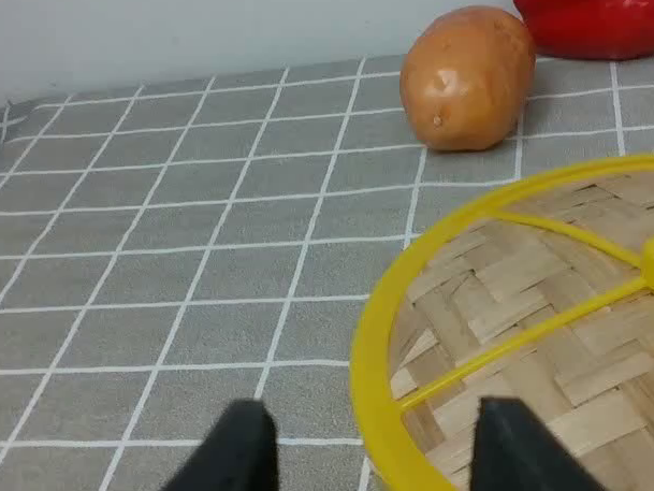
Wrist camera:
The camera sees point (287,170) at a depth of 496 millimeters.
Between point (410,225) and point (425,9), the one that lies farther from the camera is point (425,9).
Measured point to point, point (410,225) and point (447,244) are 46 millimeters apart.
